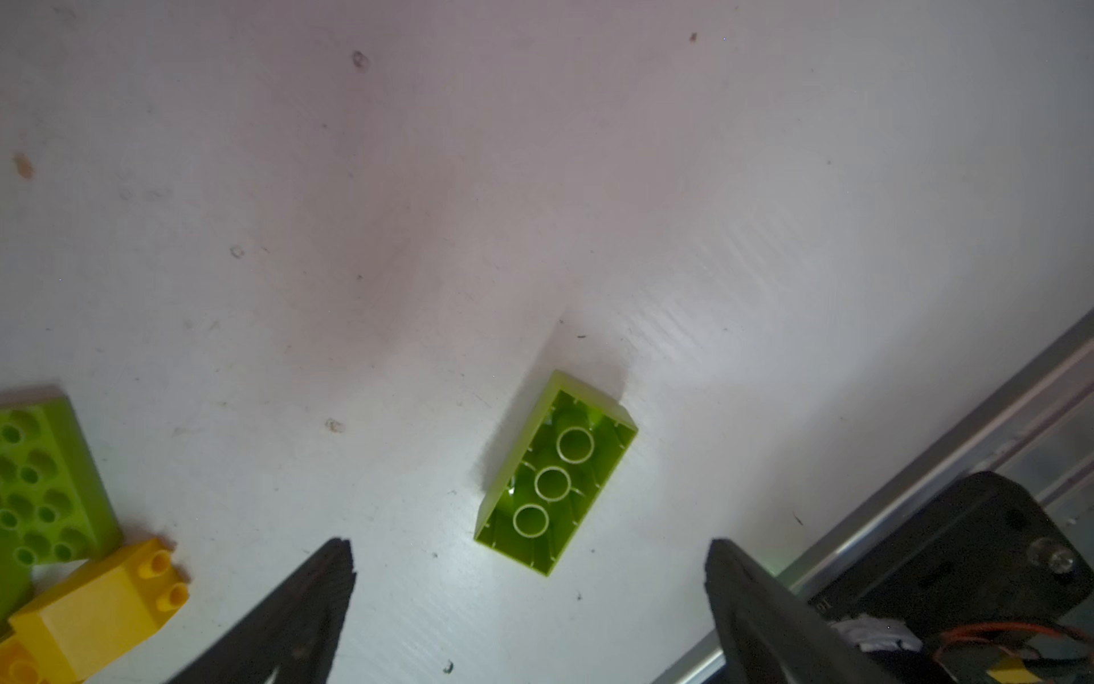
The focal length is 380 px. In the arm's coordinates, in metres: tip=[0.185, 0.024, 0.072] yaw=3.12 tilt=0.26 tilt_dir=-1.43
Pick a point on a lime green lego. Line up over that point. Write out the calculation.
Lime green lego: at (579, 431)
Spot straight below the gripper: (526, 461)
Gap right in the picture ≈ 0.019 m
Gap up in the picture ≈ 0.010 m
Picture right, in the arm's axes = (cos(yaw), sin(yaw)) = (cos(3.12), sin(3.12)) = (-1.000, 0.022)
Picture up, in the arm's axes = (-sin(yaw), cos(yaw)) = (-0.022, -1.000)
Move = gap right × picture right + gap up × picture up = 0.019 × (-1.000, 0.022) + 0.010 × (-0.022, -1.000) = (-0.019, -0.010) m
Goal = tip + move = (0.185, 0.024) + (-0.019, -0.010) = (0.166, 0.014) m
Distance to move = √((-0.019)² + (-0.010)²) = 0.021 m
Lined up before the move (within 0.02 m)? 0.021 ≥ 0.02, so no
